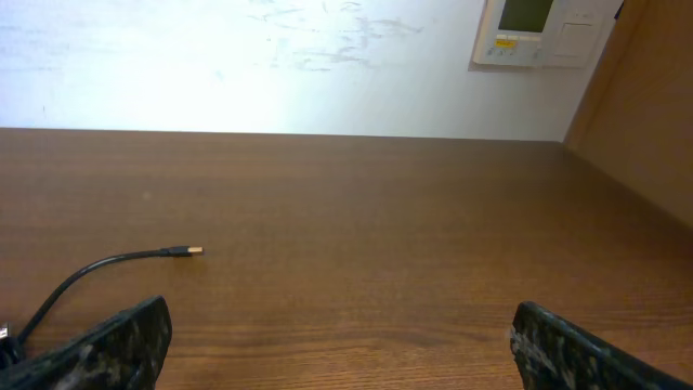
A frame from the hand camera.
Estimate the camera's range to the wall control panel at x=538, y=31. [centimeters] Digits only.
Answer: 56.7
Please report the distance between the lens and pixel x=389, y=129. [centimeters] Digits only.
Answer: 64.5
Checking: how far is pixel x=94, y=101 from my camera right now in centimeters? Digits only.
Answer: 54.6
Pixel x=94, y=101 and the wall control panel at x=538, y=31: distance in centimeters? Digits only.
Answer: 71.8
From where this photo was taken, how far away is pixel x=329, y=28 in centimeters? Digits only.
Answer: 53.5
Quick one: depth of pixel x=36, y=25 in centimeters? Digits only.
Answer: 48.2
What's the length of the vector from pixel x=389, y=129 to pixel x=300, y=288 in centimeters? Digits only.
Answer: 40.0
Check which of pixel x=156, y=323 and pixel x=300, y=288 is farther from the camera.
Answer: pixel x=300, y=288
